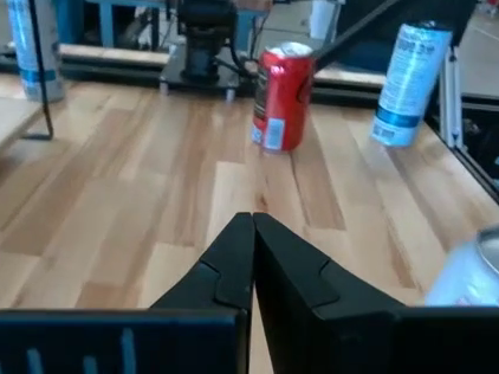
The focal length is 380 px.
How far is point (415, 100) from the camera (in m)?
0.483
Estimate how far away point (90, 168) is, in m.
0.425
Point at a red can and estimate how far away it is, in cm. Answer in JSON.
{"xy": [285, 62], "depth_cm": 42.0}
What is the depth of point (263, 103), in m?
0.451
